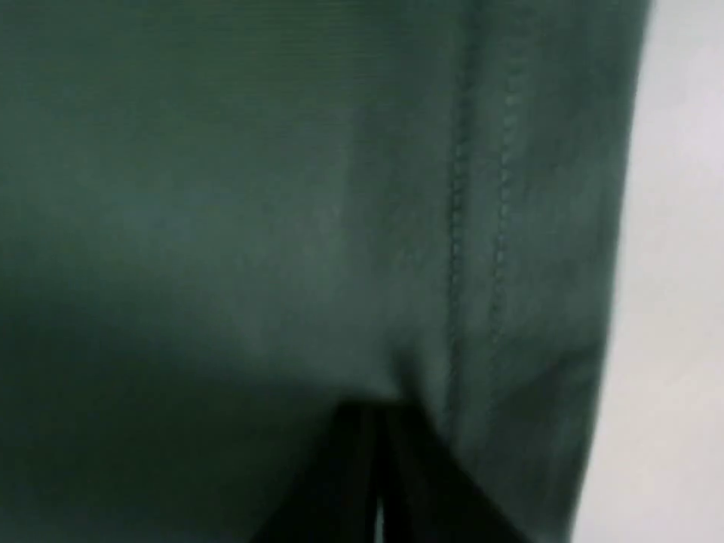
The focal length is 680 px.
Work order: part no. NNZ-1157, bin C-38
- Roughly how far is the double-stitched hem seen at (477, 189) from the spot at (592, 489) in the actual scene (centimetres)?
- 6.5 cm
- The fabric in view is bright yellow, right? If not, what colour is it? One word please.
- Green
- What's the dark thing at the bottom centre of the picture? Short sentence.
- It looks like the dark tips of the gripper's fingers.
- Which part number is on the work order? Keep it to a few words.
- Part no. NNZ-1157
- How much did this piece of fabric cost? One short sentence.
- I can't tell the price of the fabric from the photo.
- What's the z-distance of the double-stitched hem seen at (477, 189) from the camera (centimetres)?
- 10.8 cm
